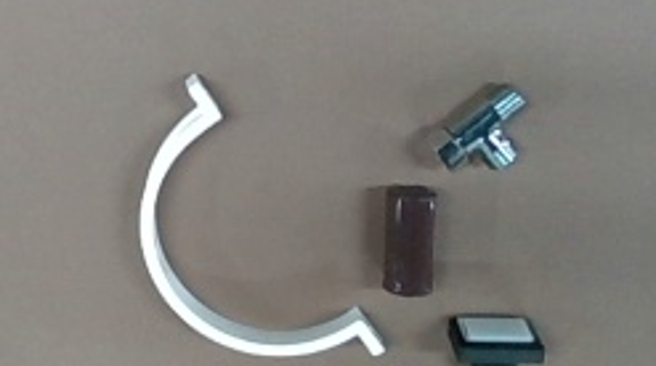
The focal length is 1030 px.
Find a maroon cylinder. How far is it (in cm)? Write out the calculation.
Pixel: (410, 208)
Edges: (406, 295), (411, 187)
Size in the image = √((411 − 406)² + (295 − 187)²) = 108 px
Physical size ≈ 6.4 cm
Depth = focal length × physical size ÷ size in the image = 1030 × 6.4 ÷ 108 = 61.0 cm
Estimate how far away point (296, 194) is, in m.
0.62
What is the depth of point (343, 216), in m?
0.62
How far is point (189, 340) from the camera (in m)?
0.64
